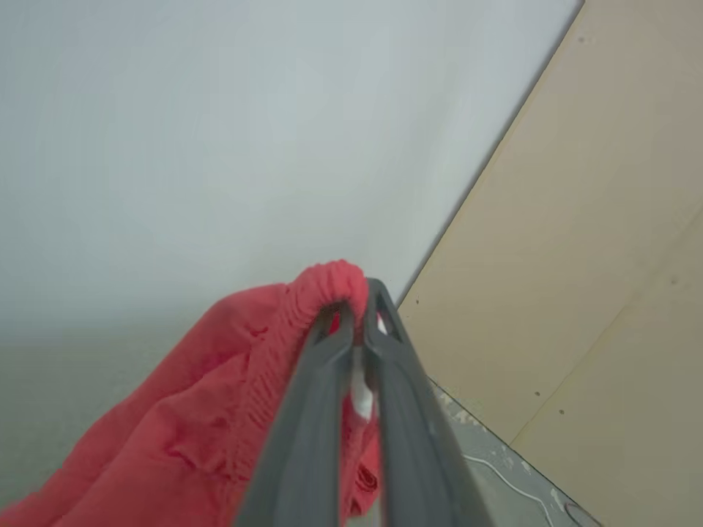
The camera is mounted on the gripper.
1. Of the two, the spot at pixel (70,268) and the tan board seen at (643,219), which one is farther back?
tan board seen at (643,219)
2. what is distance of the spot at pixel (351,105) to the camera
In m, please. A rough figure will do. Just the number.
0.69
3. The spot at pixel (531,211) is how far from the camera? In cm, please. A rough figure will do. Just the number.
95
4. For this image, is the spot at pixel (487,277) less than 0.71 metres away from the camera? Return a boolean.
False
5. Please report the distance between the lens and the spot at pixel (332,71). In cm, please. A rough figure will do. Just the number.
62
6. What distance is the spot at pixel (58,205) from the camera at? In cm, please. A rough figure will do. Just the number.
42
